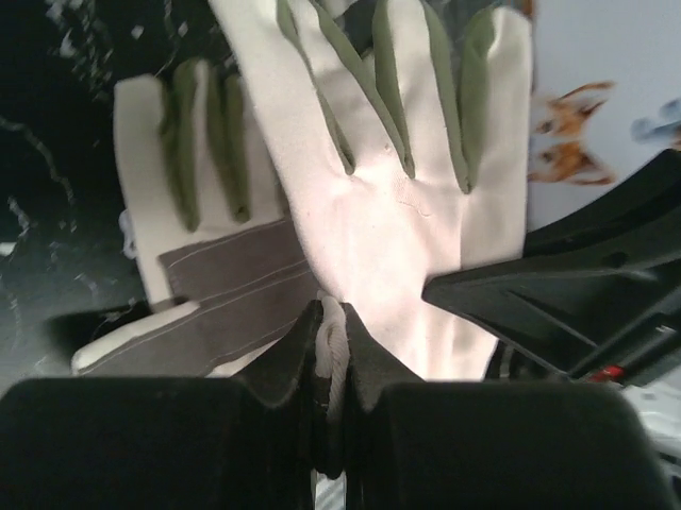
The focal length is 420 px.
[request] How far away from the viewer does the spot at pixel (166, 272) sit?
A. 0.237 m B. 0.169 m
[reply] A
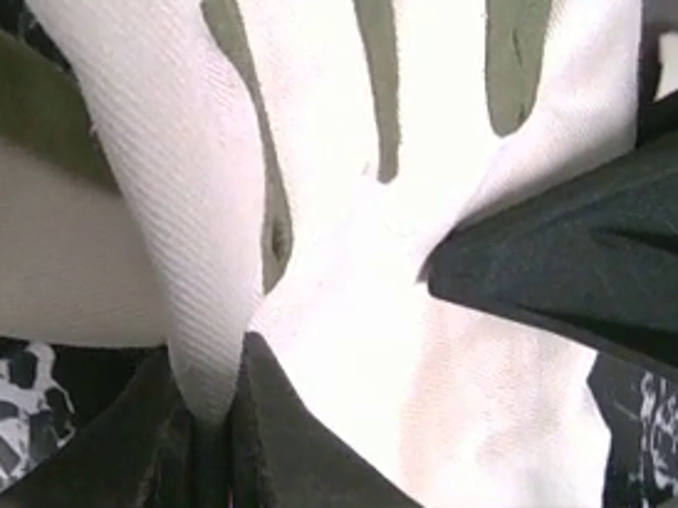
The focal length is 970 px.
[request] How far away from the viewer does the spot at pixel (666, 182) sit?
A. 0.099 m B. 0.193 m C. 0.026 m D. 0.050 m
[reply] B
